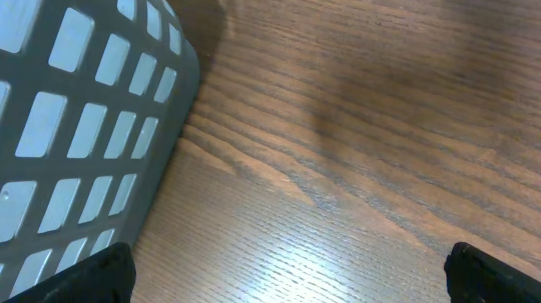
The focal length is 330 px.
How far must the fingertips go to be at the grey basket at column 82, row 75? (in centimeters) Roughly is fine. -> 10 cm
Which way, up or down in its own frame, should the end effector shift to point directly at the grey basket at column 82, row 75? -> up
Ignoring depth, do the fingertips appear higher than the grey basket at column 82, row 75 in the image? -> no
